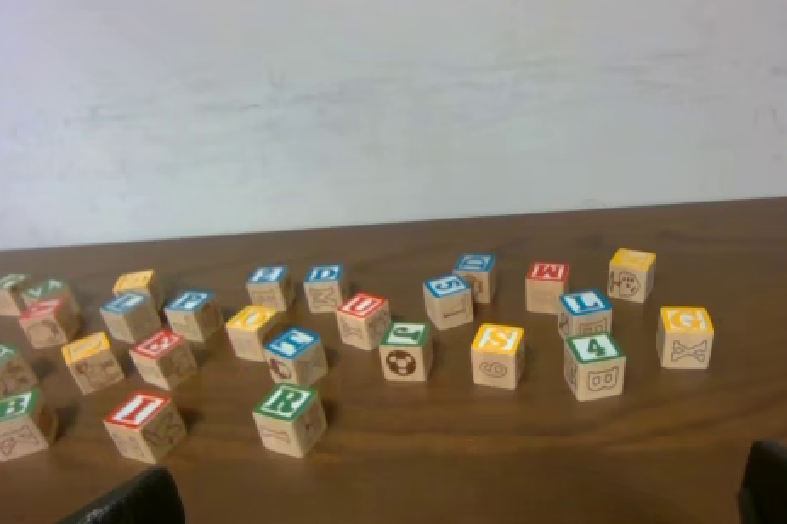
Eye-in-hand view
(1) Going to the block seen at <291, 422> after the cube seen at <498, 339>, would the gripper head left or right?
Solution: left
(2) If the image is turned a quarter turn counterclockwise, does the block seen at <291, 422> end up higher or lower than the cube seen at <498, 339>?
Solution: lower
